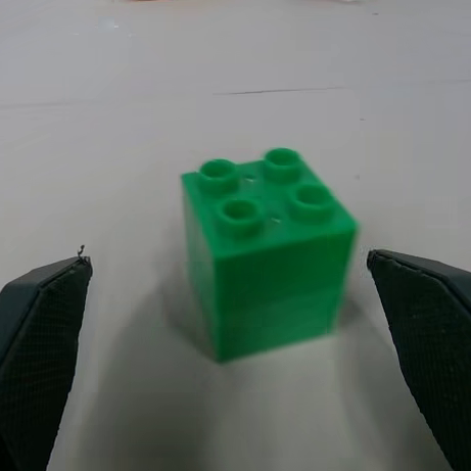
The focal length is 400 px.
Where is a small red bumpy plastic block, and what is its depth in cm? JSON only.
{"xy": [270, 234], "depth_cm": 8.7}
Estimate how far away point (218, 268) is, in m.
0.085
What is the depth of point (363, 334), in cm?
11.0
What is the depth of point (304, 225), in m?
0.088
